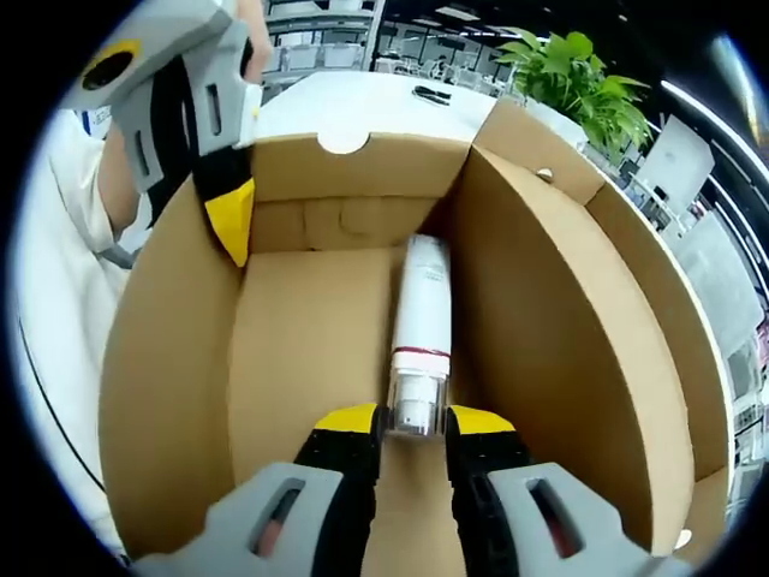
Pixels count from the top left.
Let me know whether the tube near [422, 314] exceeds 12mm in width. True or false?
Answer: True.
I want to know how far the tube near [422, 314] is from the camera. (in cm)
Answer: Approx. 13.2cm.
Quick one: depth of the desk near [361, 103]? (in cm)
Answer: Approx. 45.4cm.
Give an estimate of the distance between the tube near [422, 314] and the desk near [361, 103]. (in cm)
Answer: Approx. 55.8cm.
